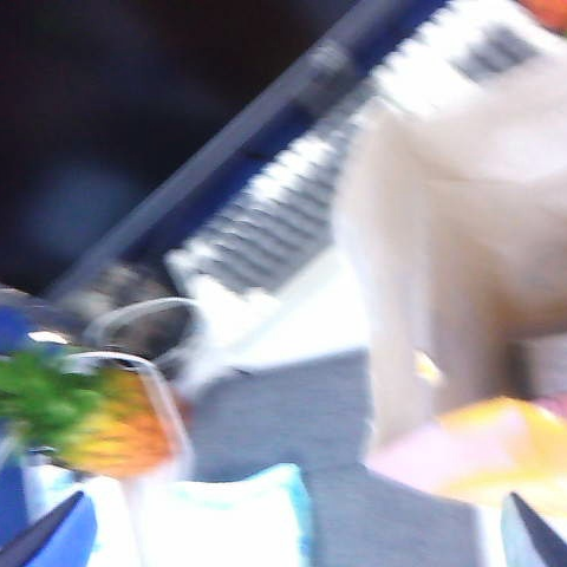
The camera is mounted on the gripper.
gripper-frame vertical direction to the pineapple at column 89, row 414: down
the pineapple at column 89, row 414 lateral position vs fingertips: left: 21.4 centimetres
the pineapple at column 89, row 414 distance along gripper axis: 28.4 centimetres
